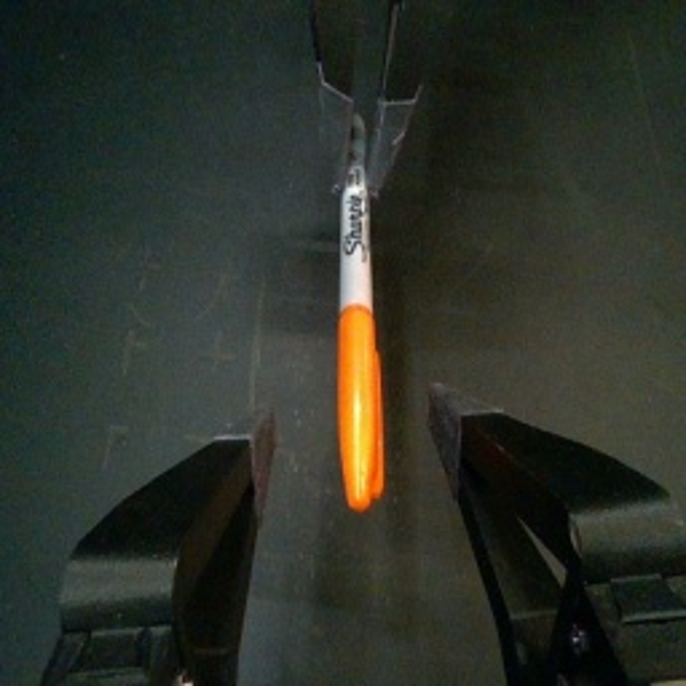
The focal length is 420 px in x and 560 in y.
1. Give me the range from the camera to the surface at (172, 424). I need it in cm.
about 21.7 centimeters
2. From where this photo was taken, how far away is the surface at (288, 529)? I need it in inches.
about 8.2 inches
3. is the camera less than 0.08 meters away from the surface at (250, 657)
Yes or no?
no
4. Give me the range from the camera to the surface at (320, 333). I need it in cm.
about 23.6 centimeters
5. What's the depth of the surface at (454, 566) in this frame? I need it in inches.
about 8.1 inches
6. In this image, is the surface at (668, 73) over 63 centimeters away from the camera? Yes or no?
no
